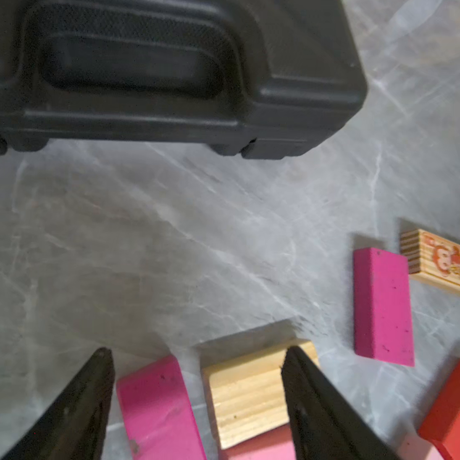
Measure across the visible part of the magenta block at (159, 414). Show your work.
Real span ~ 2.9 cm
Edges: (124, 425), (191, 406)
Span in pixels = sqrt((191 - 124)**2 + (425 - 406)**2) = 70 px
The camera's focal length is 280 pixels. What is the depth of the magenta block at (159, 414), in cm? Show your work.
Depth = focal length * real span / span in pixels = 280 * 2.9 / 70 = 11.6 cm
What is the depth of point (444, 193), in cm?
22.9
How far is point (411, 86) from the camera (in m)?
0.26
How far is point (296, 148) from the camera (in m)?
0.17
